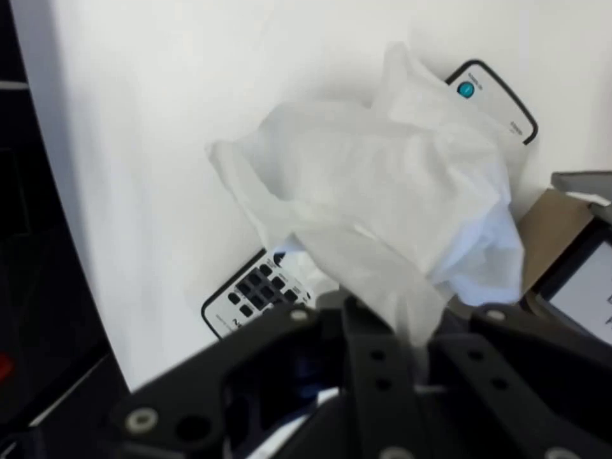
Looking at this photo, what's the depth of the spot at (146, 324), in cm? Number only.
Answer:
30.3
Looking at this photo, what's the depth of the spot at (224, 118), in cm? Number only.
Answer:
26.7
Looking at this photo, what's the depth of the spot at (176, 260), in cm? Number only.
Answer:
29.1
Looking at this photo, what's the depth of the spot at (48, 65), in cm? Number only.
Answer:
26.5
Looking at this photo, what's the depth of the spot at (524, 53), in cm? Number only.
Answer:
24.7
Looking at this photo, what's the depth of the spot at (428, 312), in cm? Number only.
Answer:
12.4
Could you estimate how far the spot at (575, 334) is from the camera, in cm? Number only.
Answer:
11.8
